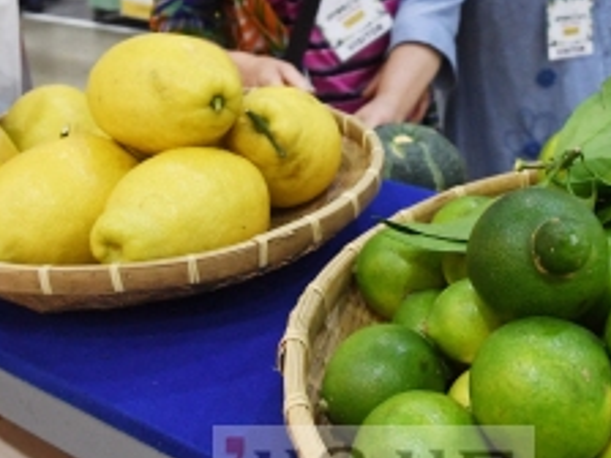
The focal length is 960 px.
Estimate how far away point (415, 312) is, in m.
0.84
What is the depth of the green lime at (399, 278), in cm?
88.1
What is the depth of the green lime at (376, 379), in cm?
73.4
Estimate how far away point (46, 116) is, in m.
1.13
